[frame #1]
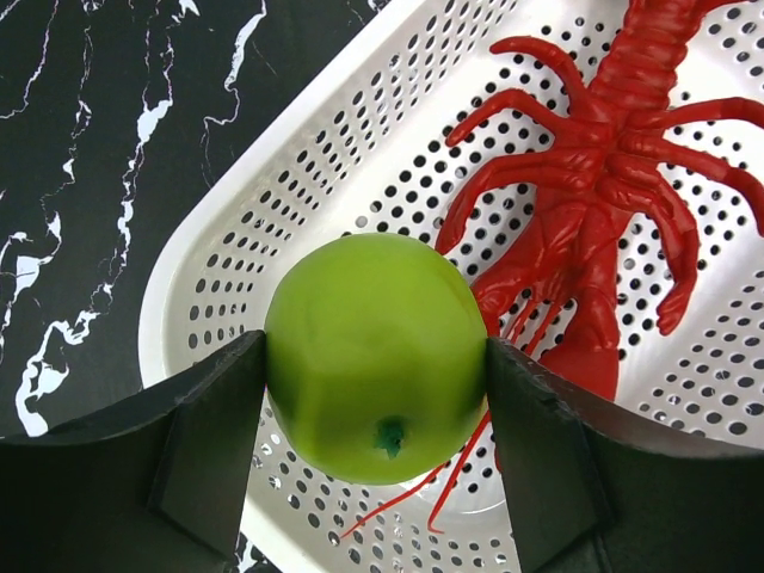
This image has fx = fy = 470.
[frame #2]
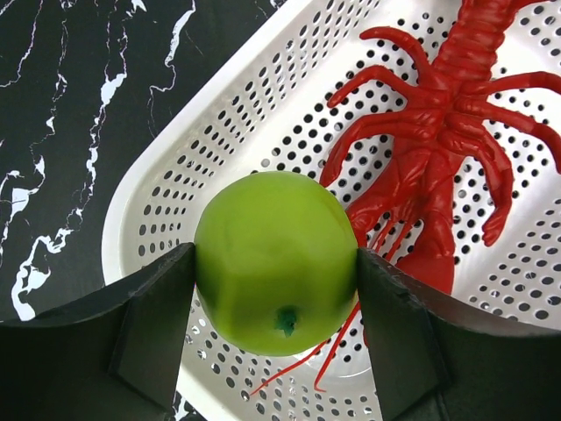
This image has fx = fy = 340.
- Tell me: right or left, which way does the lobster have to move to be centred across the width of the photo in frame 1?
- left
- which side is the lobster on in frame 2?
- right
